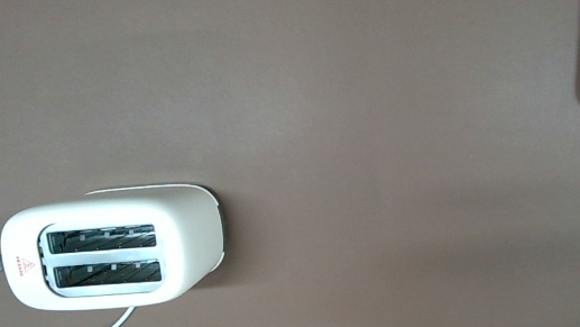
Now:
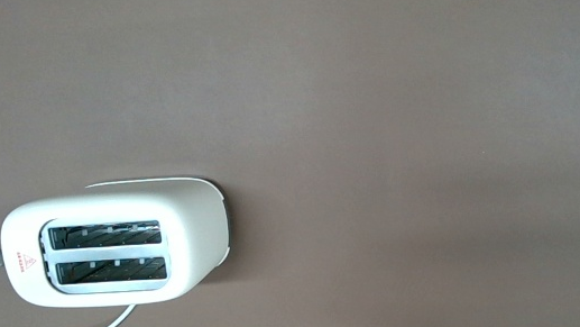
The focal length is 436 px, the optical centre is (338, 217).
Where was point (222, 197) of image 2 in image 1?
[217, 203]
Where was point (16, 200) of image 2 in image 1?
[16, 206]
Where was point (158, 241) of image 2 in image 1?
[153, 244]
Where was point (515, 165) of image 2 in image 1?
[502, 169]
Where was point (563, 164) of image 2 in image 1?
[549, 167]
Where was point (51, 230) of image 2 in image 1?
[49, 235]
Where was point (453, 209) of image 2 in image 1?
[443, 212]
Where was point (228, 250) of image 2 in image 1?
[223, 254]
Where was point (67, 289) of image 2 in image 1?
[65, 292]
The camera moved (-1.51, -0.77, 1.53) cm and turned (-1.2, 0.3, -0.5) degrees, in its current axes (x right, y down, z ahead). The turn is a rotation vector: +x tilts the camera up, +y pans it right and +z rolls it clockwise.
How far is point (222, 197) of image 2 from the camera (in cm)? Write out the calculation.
Match in image 1: (217, 203)
Lens distortion: small
Without the rotation = (217, 203) rotated by (1.2, -0.3, 0.5) degrees = (215, 193)
Shift in x = 215 - 222 = -7 px, too small to triangulate
Depth by eye ~ 62.2 cm
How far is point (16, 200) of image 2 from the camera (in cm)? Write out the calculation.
Match in image 1: (16, 206)
Lens distortion: small
Without the rotation = (16, 206) rotated by (1.2, -0.3, 0.5) degrees = (12, 194)
Shift in y = 194 - 200 = -6 px, too small to triangulate
Depth by eye ~ 63.8 cm
